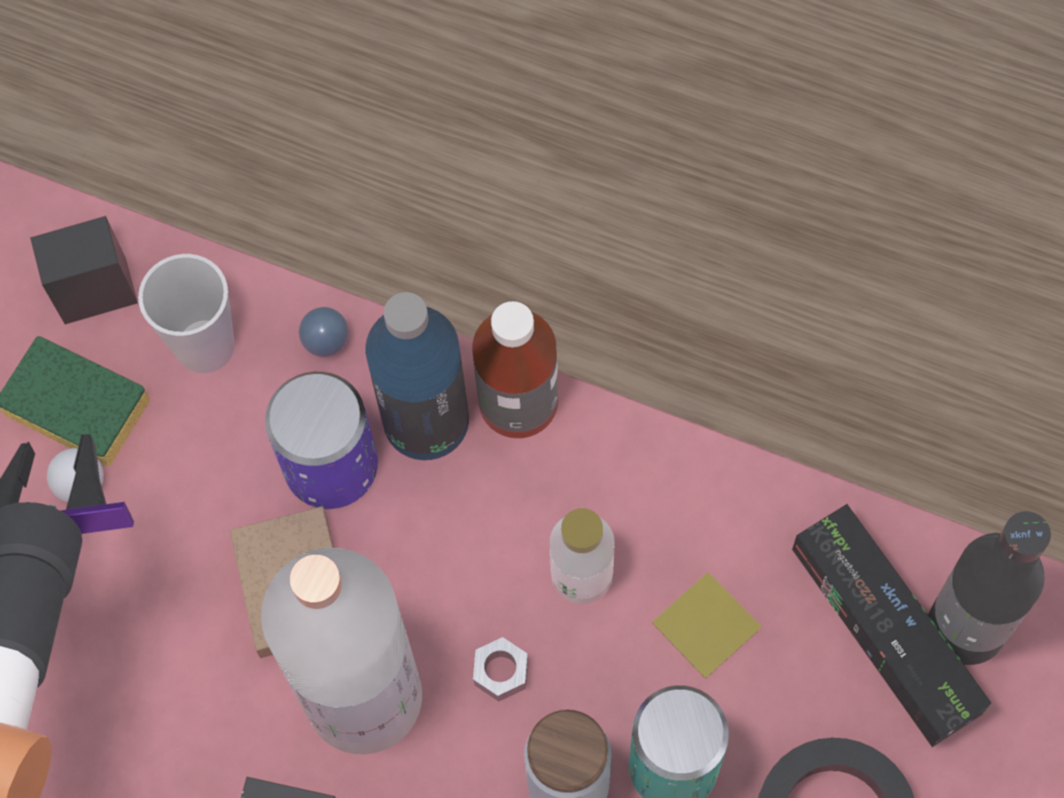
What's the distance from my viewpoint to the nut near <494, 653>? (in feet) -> Depth: 5ft.
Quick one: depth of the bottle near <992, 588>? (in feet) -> The bottle near <992, 588> sits about 5ft away.
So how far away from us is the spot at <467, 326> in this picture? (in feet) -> Somewhere near 9ft.
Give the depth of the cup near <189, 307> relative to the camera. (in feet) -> About 5ft.
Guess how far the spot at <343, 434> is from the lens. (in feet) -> I'd estimate 5ft.
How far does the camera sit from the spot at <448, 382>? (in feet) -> That's 5ft.
